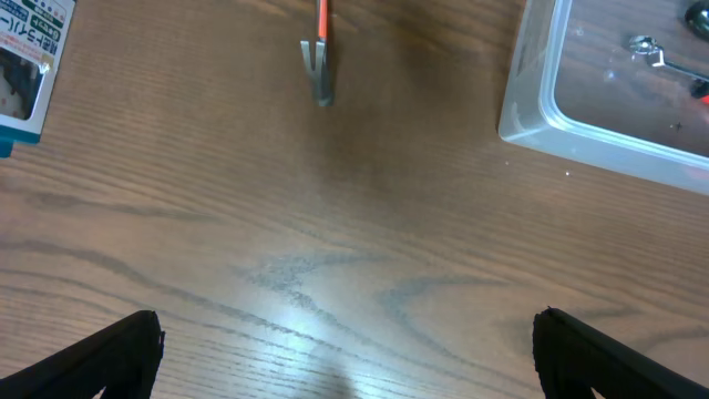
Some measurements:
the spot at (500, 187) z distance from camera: 303 millimeters
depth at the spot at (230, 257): 296 millimeters
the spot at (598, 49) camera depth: 307 millimeters
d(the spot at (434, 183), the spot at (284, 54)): 167 millimeters
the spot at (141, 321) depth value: 82 millimeters
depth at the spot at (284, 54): 303 millimeters
